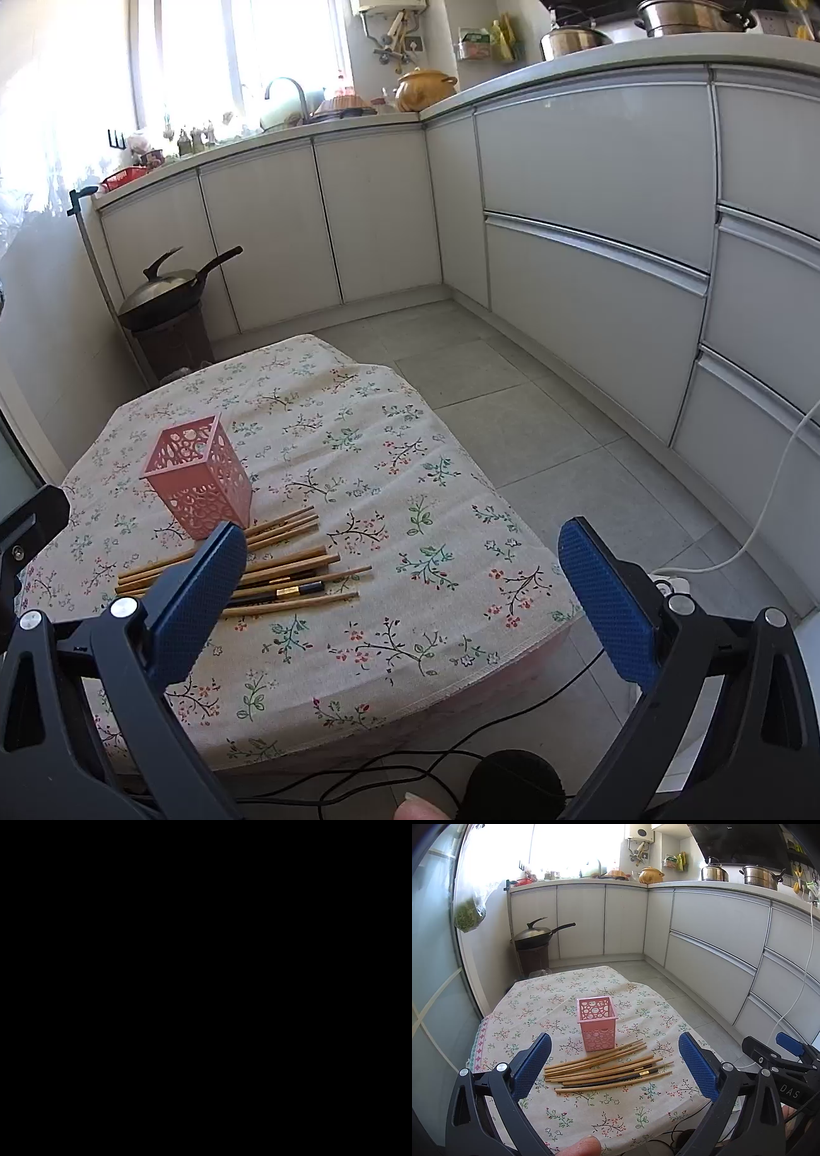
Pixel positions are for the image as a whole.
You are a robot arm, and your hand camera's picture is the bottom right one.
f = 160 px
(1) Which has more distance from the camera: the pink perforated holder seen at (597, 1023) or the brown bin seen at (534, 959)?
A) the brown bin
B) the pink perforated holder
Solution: A) the brown bin
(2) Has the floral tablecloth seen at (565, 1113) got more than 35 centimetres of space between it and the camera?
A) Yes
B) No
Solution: B) No
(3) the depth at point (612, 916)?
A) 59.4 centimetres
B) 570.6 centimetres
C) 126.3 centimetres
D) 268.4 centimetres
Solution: C) 126.3 centimetres
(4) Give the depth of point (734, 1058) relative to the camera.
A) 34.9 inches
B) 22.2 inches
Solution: B) 22.2 inches
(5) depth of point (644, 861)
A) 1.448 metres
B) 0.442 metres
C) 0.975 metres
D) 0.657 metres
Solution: A) 1.448 metres
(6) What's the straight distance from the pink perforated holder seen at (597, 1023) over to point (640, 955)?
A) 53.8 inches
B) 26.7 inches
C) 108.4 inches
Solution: A) 53.8 inches
